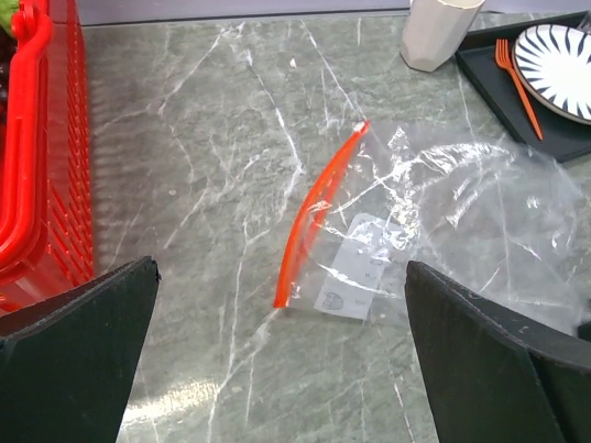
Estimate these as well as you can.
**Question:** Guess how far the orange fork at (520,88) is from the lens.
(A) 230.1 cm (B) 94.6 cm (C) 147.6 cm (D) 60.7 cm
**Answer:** D

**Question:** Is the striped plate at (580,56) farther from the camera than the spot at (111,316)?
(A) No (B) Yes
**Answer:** B

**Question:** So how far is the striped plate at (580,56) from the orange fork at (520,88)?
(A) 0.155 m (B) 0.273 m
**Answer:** A

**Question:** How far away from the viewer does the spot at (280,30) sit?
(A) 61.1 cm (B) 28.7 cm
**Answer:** A

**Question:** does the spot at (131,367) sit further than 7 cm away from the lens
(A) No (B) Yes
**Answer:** B

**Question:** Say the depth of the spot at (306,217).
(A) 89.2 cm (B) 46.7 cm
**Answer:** B

